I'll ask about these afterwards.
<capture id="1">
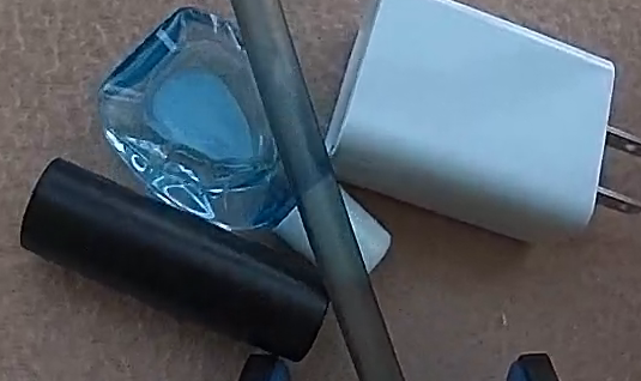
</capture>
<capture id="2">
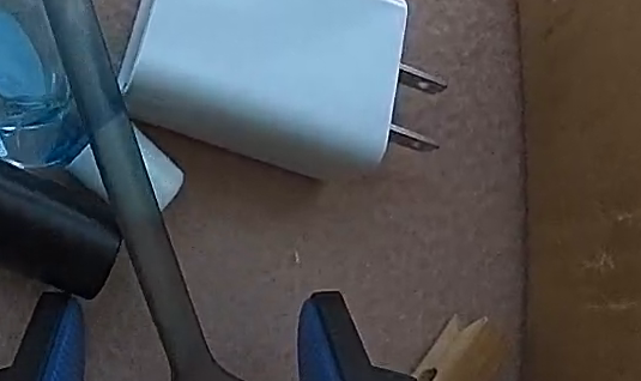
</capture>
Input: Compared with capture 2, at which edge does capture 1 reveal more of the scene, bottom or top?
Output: Top
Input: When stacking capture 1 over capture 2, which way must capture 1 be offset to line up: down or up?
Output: Up
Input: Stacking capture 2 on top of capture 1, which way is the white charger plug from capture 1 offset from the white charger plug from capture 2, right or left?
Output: Right
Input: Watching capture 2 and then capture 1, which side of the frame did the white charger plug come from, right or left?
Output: Left
